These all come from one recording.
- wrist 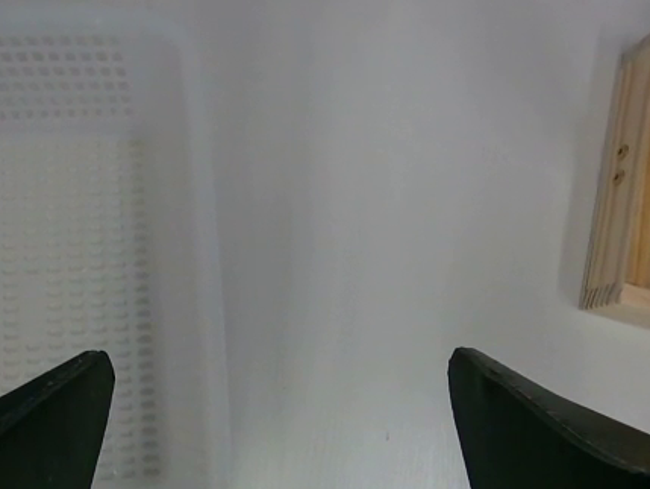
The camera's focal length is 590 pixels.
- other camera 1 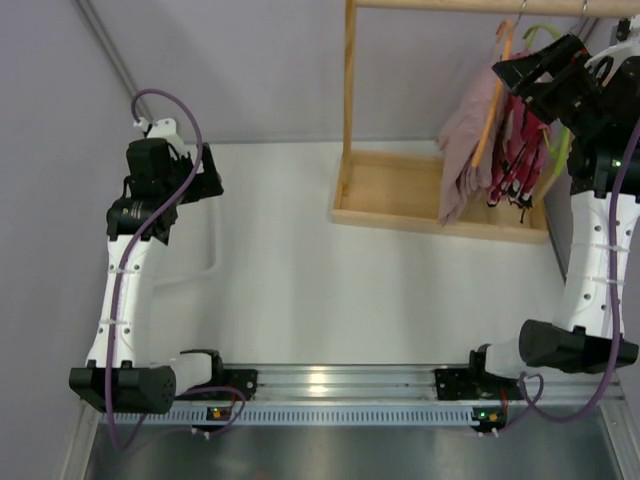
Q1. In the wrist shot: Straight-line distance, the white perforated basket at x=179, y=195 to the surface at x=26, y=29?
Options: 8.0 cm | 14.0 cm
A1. 14.0 cm

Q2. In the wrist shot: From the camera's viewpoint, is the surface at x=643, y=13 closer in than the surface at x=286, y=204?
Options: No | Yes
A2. No

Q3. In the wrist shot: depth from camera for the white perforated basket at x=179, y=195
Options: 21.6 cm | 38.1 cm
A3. 38.1 cm

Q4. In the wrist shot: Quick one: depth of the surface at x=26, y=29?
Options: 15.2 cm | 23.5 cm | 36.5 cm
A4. 36.5 cm

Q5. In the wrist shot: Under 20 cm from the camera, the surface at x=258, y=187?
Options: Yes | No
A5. No

